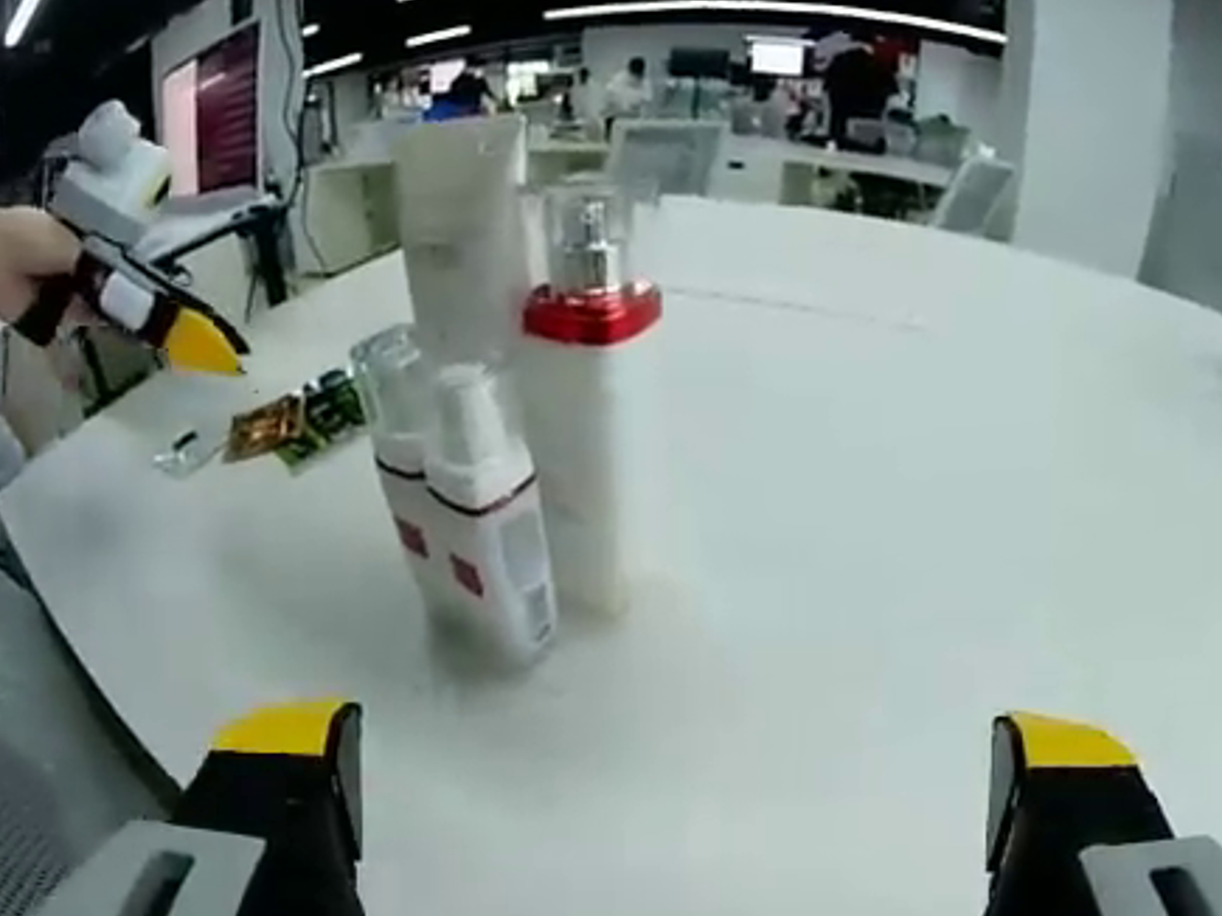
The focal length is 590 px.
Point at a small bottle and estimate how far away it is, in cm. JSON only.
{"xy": [478, 459], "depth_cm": 16.2}
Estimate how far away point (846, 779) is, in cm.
17.1
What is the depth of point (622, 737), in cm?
19.0
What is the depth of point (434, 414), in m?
0.159
